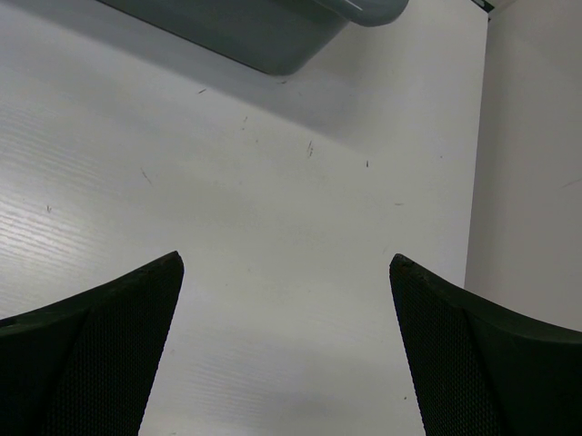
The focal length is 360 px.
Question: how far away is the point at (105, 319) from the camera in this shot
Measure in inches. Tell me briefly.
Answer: Looking through the camera, the point at (105, 319) is about 3.6 in away.

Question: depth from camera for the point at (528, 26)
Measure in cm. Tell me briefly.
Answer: The distance from the camera to the point at (528, 26) is 51.1 cm.

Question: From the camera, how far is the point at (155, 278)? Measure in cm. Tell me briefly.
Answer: From where the picture was taken, the point at (155, 278) is about 12.1 cm away.

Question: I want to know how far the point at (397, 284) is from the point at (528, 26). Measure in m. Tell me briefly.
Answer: Measured in 3D, the distance from the point at (397, 284) to the point at (528, 26) is 0.564 m.

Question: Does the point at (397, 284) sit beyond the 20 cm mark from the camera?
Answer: No.

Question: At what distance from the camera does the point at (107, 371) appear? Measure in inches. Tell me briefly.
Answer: The camera sees the point at (107, 371) at a depth of 3.6 in.

